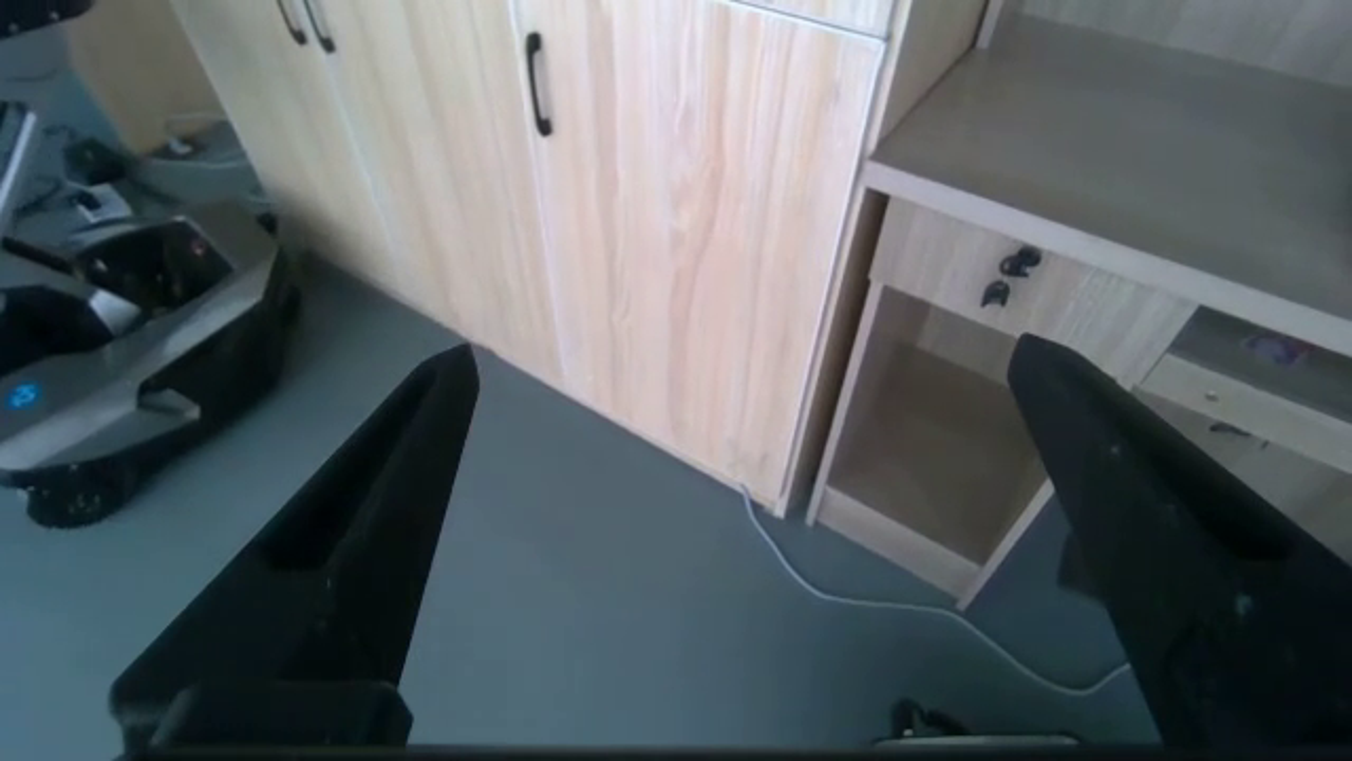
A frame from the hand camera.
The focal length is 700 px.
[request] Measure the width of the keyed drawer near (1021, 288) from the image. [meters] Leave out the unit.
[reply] 0.084
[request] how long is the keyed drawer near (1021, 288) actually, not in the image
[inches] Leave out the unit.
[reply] 10.7
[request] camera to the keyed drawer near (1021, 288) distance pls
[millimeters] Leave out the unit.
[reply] 665
